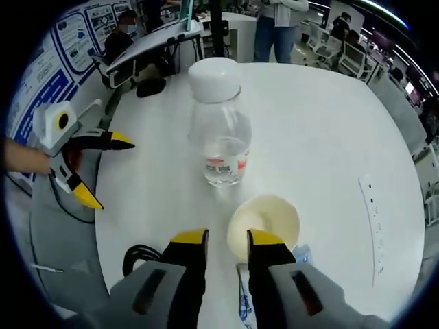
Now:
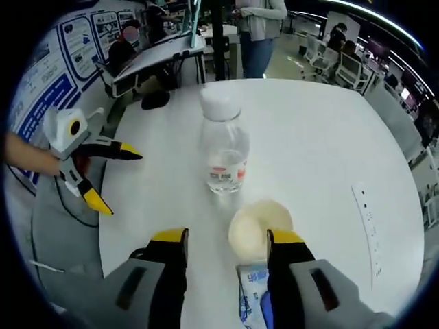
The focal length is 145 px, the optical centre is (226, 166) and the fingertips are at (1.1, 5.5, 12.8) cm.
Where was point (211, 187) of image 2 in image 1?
[209, 179]
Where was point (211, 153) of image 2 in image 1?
[207, 141]
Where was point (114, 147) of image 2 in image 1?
[104, 138]
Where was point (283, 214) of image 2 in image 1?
[289, 210]
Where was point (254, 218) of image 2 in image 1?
[257, 214]
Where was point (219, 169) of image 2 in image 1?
[215, 161]
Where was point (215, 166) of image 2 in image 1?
[211, 157]
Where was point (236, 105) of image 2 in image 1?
[233, 84]
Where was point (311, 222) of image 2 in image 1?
[316, 218]
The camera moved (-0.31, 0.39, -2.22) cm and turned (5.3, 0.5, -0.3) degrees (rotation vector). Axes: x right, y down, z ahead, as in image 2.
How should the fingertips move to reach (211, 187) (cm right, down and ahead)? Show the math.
Same point in image 1: (209, 179)
Lens distortion: small
Corrected for the turn = (209, 179) rotated by (-5.3, -0.5, 0.3) degrees = (207, 193)
Disparity in y = 193 − 187 = 6 px, too small to triangulate
Depth ≈ 21.5 cm
Right of the camera = (x − centre x) × depth ÷ focal length = (211 − 226) × 21.5 ÷ 145 = -2.2 cm
Down from the camera = (y − centre y) × depth ÷ focal length = (187 − 166) × 21.5 ÷ 145 = 3.1 cm
Offset = (right, down, depth) − fingertips = (-2.2, 3.1, 21.5) − (1.1, 5.5, 12.8) = (-3.3, -2.4, 8.7) cm
Between the fingers? no
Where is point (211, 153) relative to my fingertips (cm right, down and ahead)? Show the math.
Same point in image 1: (207, 141)
Lens distortion: small
Corrected for the turn = (207, 141) rotated by (-5.3, -0.5, 0.3) degrees = (206, 155)
Disparity in x = 206 − 211 = -5 px, too small to triangulate
Depth ≈ 13.6 cm
Right of the camera = (x − centre x) × depth ÷ focal length = (211 − 226) × 13.6 ÷ 145 = -1.4 cm
Down from the camera = (y − centre y) × depth ÷ focal length = (153 − 166) × 13.6 ÷ 145 = -1.2 cm
Offset = (right, down, depth) − fingertips = (-1.4, -1.2, 13.6) − (1.1, 5.5, 12.8) = (-2.5, -6.7, 0.8) cm
Between the fingers? no
